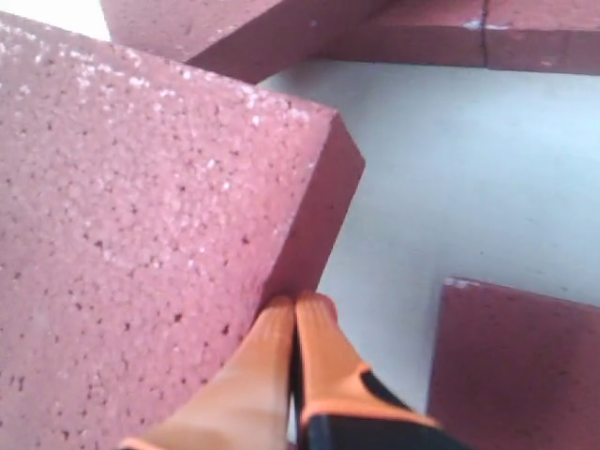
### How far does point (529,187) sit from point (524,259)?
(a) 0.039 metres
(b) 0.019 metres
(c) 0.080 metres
(a) 0.039 metres

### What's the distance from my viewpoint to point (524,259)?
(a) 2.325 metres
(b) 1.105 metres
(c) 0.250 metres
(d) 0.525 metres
(c) 0.250 metres

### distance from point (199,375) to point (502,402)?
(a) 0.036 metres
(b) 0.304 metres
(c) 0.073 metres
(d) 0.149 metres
(d) 0.149 metres

